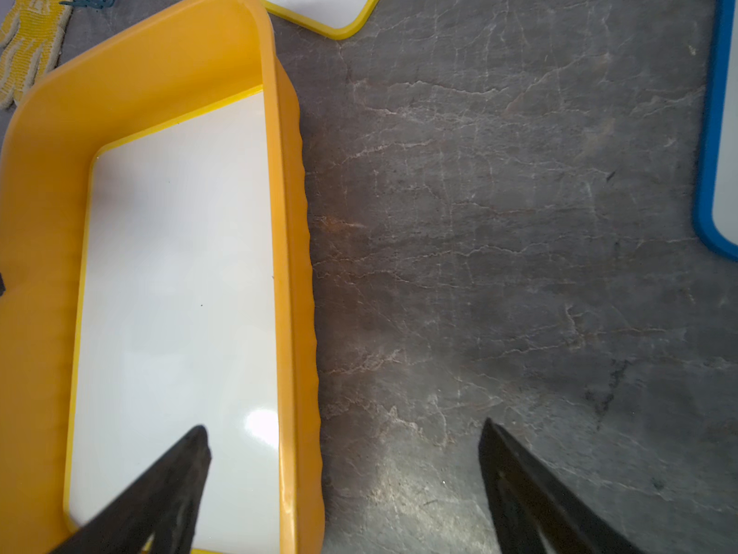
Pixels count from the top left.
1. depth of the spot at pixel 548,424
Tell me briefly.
About 174 mm.
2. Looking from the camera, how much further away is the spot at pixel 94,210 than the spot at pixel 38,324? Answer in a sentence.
It's 32 mm farther away.
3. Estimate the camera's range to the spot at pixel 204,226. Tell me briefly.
213 mm, roughly.
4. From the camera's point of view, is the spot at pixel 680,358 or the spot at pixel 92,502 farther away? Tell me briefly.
Probably the spot at pixel 92,502.
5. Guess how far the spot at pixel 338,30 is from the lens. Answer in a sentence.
It's 236 mm away.
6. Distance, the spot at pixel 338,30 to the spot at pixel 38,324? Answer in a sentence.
I get 308 mm.
